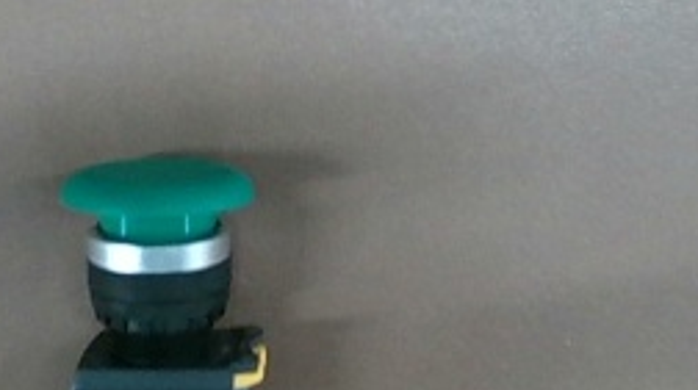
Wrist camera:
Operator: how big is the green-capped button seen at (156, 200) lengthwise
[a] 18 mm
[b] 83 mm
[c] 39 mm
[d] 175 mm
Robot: c
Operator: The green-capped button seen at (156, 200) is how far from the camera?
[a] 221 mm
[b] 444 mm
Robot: a
